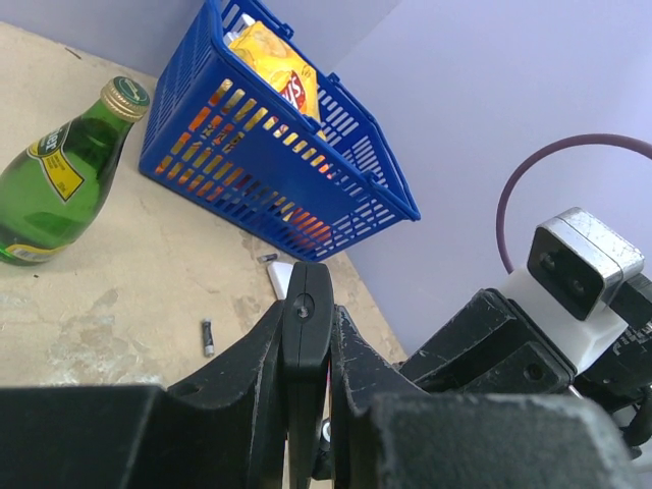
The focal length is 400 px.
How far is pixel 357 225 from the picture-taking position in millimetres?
649

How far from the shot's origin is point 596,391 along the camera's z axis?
0.244 m

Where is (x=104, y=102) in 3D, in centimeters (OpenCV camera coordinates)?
(-14.9, -9.5, 25.7)

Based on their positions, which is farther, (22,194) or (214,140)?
(214,140)

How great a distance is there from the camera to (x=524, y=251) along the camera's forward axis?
28.45 inches

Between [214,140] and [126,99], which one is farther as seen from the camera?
[214,140]

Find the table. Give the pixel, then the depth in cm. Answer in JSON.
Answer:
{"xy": [92, 316], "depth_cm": 35.3}

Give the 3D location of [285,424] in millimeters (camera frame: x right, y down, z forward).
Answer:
(-13, 49, 111)

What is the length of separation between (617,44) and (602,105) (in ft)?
0.315

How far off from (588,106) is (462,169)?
226mm

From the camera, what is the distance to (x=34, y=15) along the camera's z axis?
480mm

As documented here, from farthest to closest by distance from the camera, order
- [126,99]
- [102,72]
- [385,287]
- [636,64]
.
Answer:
[385,287]
[636,64]
[102,72]
[126,99]

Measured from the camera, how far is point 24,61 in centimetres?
45.5

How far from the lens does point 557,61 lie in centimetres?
68.0

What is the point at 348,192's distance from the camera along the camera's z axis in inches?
22.10

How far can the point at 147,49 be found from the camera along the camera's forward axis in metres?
0.597

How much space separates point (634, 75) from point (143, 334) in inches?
31.41

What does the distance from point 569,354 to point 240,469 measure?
0.623 feet
